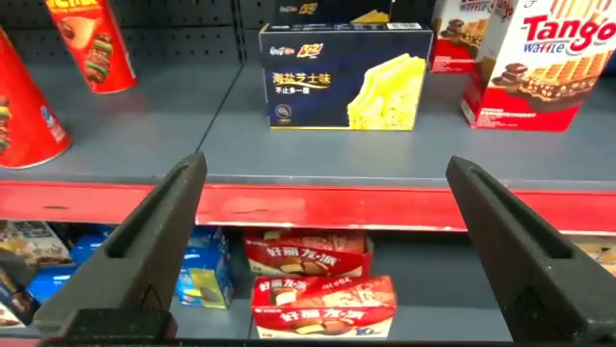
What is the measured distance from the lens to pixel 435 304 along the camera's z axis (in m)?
0.64

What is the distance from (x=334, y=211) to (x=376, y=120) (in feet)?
0.40

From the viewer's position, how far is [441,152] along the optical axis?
1.059 feet

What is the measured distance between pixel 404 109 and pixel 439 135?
0.159 ft

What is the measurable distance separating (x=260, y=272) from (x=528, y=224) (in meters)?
0.66

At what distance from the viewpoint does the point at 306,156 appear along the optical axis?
0.33 meters

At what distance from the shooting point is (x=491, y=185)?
0.10m

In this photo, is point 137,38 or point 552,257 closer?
point 552,257

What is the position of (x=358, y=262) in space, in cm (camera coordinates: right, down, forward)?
(10.2, 17.3, 61.9)

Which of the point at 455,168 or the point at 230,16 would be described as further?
the point at 230,16

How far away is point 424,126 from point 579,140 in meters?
0.16

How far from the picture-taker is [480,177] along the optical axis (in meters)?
0.11

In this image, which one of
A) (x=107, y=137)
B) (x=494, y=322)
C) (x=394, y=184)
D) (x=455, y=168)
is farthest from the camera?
(x=494, y=322)

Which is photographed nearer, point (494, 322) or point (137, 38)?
point (137, 38)

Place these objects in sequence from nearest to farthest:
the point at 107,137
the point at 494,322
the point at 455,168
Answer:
1. the point at 455,168
2. the point at 107,137
3. the point at 494,322

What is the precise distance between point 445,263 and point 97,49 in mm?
752

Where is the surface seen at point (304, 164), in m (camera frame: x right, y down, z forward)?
(-0.002, -0.010, 0.316)

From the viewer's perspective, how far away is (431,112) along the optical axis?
1.263 feet

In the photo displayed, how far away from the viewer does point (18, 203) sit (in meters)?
0.32

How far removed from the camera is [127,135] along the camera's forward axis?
360 millimetres

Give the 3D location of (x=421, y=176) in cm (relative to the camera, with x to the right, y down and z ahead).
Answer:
(10.8, 0.2, 29.8)

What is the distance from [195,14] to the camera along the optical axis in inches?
18.86

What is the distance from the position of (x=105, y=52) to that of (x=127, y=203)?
241 millimetres
